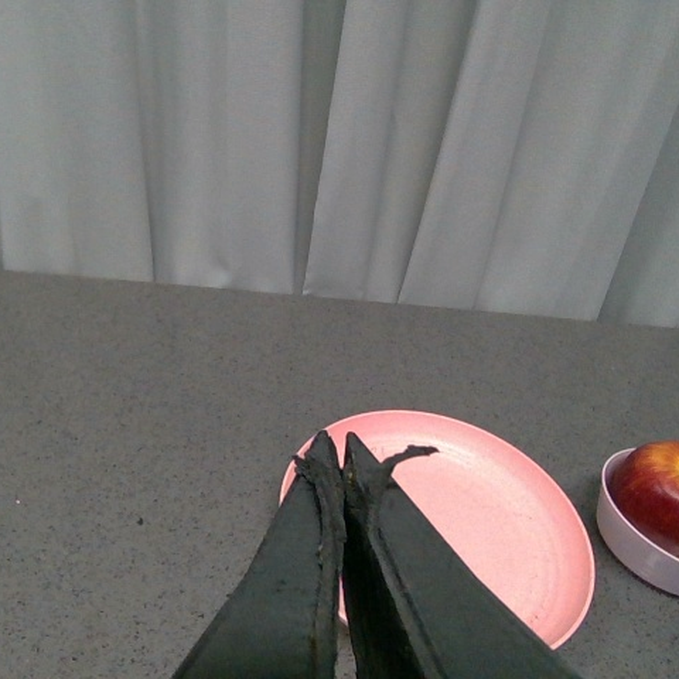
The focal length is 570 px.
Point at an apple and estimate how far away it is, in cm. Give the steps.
Location: (668, 487)
Edge pixels: (669, 442), (669, 550)
Size in the image = 550 - 442 = 108 px
Actual size ≈ 8.0 cm
Depth = focal length * actual size / size in the image = 570 * 8.0 / 108 = 42.2 cm
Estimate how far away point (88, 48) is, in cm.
60.9
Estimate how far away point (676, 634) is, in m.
0.383
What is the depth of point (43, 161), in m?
0.685
